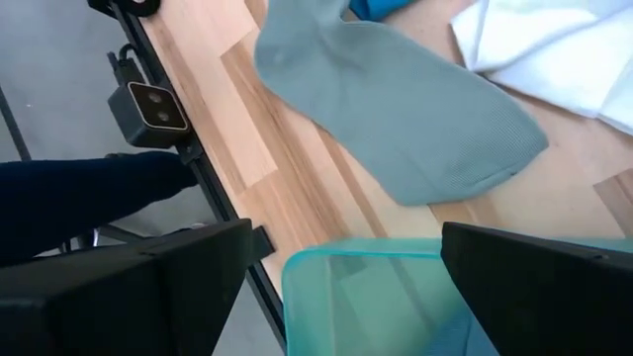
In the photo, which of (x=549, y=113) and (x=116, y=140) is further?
(x=116, y=140)

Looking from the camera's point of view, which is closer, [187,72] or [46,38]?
[187,72]

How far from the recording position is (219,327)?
8.6 centimetres

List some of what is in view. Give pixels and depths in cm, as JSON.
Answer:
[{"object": "green tray", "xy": [397, 296], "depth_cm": 23.8}]

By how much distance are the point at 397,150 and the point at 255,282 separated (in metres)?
0.163

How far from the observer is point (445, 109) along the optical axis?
202 millimetres

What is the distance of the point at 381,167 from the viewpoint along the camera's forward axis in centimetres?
23.3

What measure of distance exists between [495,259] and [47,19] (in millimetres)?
2301

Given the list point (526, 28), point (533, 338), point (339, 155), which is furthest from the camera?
point (339, 155)

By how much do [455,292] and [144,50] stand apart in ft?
1.121

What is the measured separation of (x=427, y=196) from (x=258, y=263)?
150 mm

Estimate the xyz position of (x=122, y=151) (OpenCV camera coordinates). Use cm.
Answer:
(-92.7, -13.4, 150.4)

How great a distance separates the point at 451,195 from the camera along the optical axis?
8.27 inches

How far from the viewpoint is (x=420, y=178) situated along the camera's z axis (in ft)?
0.707

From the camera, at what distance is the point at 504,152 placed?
0.190 m

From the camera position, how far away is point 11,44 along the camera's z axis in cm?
175.8

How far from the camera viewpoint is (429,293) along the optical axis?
0.230m

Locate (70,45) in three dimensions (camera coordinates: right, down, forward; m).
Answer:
(-1.248, -0.675, 1.600)
